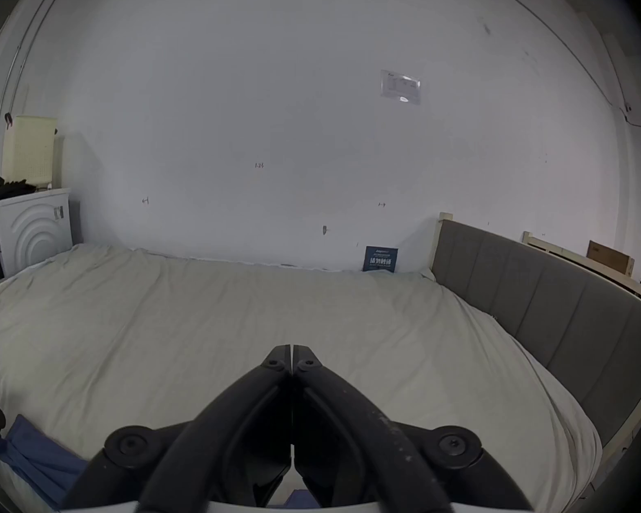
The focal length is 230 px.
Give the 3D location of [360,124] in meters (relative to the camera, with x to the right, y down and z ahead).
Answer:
(0.206, -0.629, 0.990)

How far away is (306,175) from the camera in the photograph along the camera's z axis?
1042 millimetres

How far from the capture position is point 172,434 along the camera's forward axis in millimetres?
49

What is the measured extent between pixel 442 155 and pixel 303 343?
1.146 metres

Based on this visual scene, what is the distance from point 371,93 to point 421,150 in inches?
15.08

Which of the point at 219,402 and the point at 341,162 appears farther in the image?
the point at 341,162

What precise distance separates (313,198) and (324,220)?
0.119m

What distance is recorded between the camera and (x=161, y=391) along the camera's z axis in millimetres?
312

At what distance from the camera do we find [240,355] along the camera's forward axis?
466mm

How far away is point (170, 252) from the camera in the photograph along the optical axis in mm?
1082

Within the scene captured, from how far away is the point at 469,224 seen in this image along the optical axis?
46.62 inches

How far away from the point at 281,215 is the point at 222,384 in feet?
2.755

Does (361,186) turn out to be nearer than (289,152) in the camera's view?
No

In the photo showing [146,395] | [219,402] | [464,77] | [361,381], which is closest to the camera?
[219,402]

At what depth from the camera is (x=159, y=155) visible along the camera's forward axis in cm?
92.7

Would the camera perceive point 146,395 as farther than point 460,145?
No

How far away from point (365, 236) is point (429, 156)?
0.552 meters

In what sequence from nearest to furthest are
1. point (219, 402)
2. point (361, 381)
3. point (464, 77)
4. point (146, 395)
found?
point (219, 402)
point (146, 395)
point (361, 381)
point (464, 77)

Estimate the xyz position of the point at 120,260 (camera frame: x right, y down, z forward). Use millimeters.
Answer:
(-902, 28, 786)

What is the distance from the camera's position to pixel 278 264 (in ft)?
3.766

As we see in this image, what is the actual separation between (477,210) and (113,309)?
5.666 feet

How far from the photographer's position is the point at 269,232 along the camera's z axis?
1.103 meters

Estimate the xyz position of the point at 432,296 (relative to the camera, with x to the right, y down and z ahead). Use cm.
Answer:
(45.0, 16.2, 85.8)
